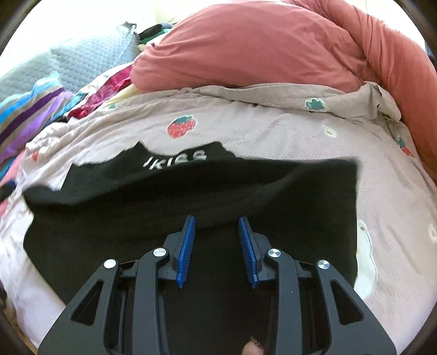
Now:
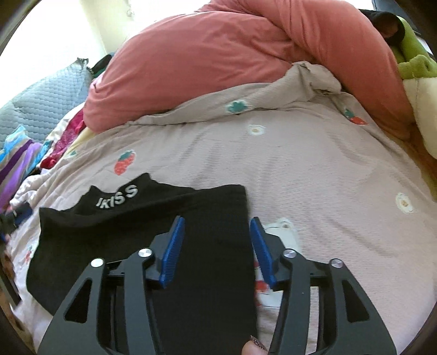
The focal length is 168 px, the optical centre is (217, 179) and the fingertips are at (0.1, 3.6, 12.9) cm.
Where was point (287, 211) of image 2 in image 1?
[363, 215]
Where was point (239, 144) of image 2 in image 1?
[316, 140]
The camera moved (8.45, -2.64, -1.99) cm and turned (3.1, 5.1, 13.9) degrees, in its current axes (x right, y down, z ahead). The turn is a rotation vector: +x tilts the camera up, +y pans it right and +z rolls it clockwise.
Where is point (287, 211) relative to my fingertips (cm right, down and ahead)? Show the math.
In image 1: (363, 215)
Lens distortion: too large to triangulate
Estimated depth ≈ 16.8 cm
Right of the camera ≈ 7.6 cm
Down from the camera ≈ 3.5 cm
From the fingertips = (right, down, depth) − fingertips = (7.6, 3.5, 16.8) − (0.1, 3.6, 12.9) = (7.5, -0.1, 3.9) cm
Between the fingers? no
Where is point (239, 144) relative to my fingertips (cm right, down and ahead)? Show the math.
In image 1: (316, 140)
Lens distortion: too large to triangulate
Estimated depth ≈ 26.5 cm
Right of the camera ≈ 3.6 cm
Down from the camera ≈ -5.7 cm
From the fingertips = (right, down, depth) − fingertips = (3.6, -5.7, 26.5) − (0.1, 3.6, 12.9) = (3.5, -9.3, 13.6) cm
Between the fingers? no
